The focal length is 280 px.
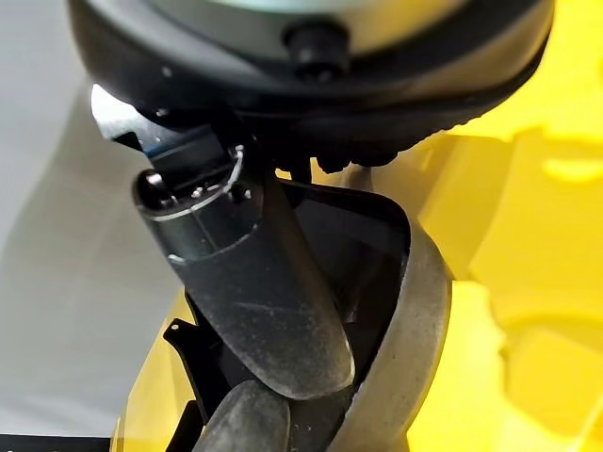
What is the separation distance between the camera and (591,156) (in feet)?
0.328

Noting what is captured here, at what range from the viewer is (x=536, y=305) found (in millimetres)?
99

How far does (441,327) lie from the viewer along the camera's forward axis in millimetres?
113

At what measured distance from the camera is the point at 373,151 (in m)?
0.071

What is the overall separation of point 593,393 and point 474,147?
10.3 centimetres

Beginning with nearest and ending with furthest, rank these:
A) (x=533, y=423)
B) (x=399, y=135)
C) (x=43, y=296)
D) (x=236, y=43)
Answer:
(x=236, y=43)
(x=399, y=135)
(x=533, y=423)
(x=43, y=296)

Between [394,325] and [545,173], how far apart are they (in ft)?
0.277

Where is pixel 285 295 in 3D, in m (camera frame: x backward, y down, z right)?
(-0.061, 0.013, -0.003)

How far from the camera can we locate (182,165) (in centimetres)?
5.4

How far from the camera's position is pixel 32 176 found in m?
0.427

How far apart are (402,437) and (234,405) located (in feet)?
0.248

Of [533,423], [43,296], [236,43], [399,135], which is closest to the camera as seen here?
[236,43]

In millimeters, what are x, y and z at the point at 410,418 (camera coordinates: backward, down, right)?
(-110, 72, 42)

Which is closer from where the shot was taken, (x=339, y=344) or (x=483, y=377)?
(x=339, y=344)

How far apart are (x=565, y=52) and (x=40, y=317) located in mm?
730

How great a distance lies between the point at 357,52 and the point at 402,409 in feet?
0.369

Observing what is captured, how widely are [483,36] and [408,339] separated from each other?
0.293ft

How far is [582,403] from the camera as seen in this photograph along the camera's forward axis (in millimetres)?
83

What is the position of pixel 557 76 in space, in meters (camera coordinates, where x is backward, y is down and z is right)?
(-0.116, -0.065, 0.106)

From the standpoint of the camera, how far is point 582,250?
9.4 centimetres

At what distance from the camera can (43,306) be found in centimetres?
49.9

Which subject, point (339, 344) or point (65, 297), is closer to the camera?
point (339, 344)

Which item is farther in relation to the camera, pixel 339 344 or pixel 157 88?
pixel 339 344
